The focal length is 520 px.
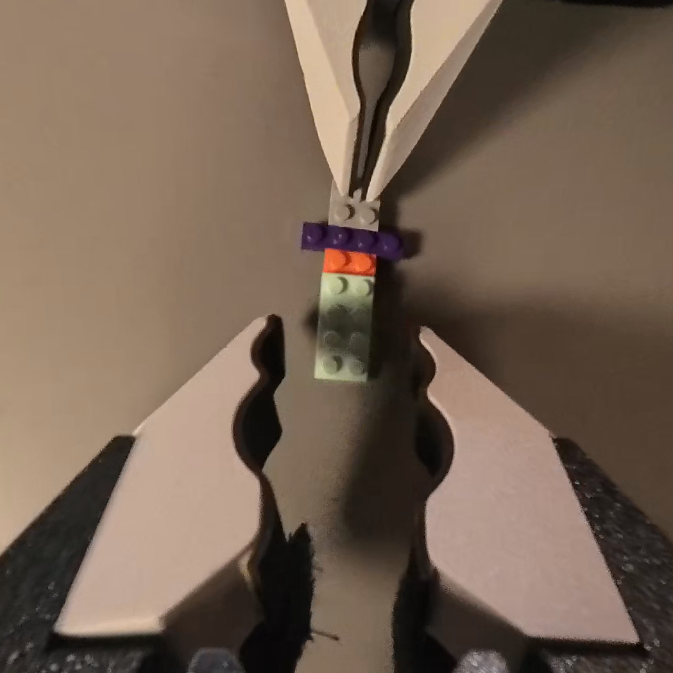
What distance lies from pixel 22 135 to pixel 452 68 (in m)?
0.13

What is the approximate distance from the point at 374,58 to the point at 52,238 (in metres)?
0.12

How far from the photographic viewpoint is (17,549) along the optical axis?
0.233ft

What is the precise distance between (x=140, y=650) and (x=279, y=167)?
151mm

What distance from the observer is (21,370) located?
0.15m

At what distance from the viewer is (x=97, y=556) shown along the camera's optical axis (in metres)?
0.07

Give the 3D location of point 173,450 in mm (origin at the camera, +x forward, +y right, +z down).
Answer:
(89, -29, 20)

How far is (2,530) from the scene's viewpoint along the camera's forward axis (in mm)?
141

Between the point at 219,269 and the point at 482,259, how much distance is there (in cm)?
8.7

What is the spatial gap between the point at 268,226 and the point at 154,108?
55 mm

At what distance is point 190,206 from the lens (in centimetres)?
17.1

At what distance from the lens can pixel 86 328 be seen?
15.8 centimetres

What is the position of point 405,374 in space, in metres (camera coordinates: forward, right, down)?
(0.164, 0.022, 0.013)

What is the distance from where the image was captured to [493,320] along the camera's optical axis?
0.17 meters

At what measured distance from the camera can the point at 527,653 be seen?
59mm

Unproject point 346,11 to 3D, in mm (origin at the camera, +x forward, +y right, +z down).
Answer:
(139, 2, -81)

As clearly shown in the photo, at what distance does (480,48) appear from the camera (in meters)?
0.20
